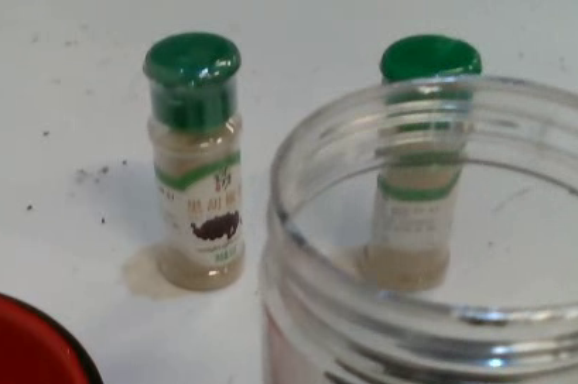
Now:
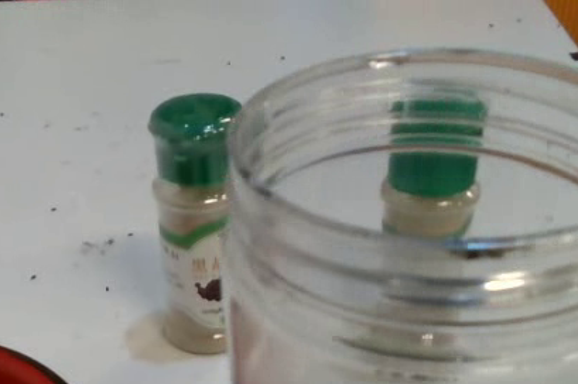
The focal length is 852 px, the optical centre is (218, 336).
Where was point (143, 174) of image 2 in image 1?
[135, 94]
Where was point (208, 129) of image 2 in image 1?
[203, 73]
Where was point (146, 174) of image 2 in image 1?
[138, 95]
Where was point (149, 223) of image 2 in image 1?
[143, 154]
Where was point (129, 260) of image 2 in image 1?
[123, 190]
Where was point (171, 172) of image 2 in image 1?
[166, 116]
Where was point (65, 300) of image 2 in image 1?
[61, 232]
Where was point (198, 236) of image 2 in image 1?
[193, 178]
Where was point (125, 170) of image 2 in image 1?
[116, 90]
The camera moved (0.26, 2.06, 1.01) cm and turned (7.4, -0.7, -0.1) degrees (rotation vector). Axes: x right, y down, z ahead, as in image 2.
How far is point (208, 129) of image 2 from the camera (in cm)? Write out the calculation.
In image 1: (203, 73)
Lens distortion: small
Corrected for the turn = (203, 73) rotated by (-7.4, 0.7, 0.1) degrees = (214, 190)
Disparity in y = 190 - 129 = 61 px
Pixels from centre = 190 - 336 = -146 px
Depth = (focal length · move down - pixels from centre · move ahead) / disparity = (852 · 2.06 - (-146) · 1.01) / 61 = (1755.12 - (-147.46)) / 61 = 1902.58 / 61 = 31.2 cm
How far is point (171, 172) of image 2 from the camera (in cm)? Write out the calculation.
In image 1: (166, 116)
Lens distortion: small
Corrected for the turn = (166, 116) rotated by (-7.4, 0.7, 0.1) degrees = (178, 230)
Disparity in y = 230 - 172 = 58 px
Pixels from centre = 230 - 336 = -106 px
Depth = (focal length · move down - pixels from centre · move ahead) / disparity = (852 · 2.06 - (-106) · 1.01) / 58 = (1755.12 - (-107.06)) / 58 = 1862.18 / 58 = 32.1 cm
